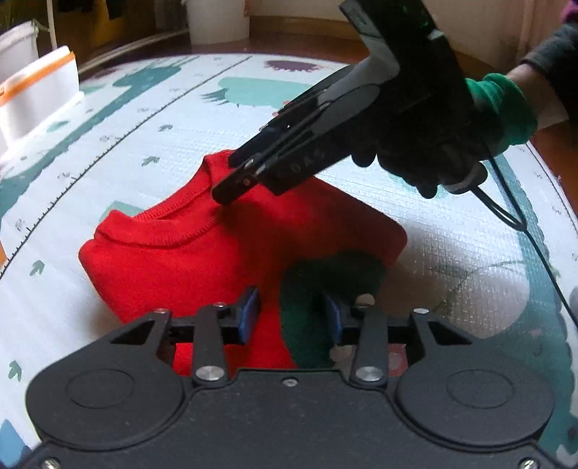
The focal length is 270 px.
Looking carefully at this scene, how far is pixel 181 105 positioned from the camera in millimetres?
417

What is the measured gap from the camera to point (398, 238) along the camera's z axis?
0.189 m

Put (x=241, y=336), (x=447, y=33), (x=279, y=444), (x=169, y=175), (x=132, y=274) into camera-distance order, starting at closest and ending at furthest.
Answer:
(x=279, y=444) < (x=241, y=336) < (x=132, y=274) < (x=169, y=175) < (x=447, y=33)

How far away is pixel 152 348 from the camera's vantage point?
0.220 feet

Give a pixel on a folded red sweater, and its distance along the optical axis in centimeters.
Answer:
[202,252], 17.6 centimeters

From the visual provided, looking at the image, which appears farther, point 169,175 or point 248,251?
point 169,175

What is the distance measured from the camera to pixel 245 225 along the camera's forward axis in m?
0.191

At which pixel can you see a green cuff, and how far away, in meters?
(504, 111), 0.137 meters

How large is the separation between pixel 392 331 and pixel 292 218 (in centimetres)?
11.9

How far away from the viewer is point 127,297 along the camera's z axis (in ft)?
0.473

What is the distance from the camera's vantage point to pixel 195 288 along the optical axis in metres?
0.158

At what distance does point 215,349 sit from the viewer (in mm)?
72

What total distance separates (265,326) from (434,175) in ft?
0.519

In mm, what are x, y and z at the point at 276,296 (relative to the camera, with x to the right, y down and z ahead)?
(-9, 39, 163)

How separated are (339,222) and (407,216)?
0.102 m

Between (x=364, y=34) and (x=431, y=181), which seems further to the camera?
(x=431, y=181)

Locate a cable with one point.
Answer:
[523, 227]

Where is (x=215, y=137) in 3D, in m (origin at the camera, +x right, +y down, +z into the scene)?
(-0.102, -0.128, 0.337)

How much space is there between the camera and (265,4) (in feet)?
3.228

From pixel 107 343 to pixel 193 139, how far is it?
1.075ft
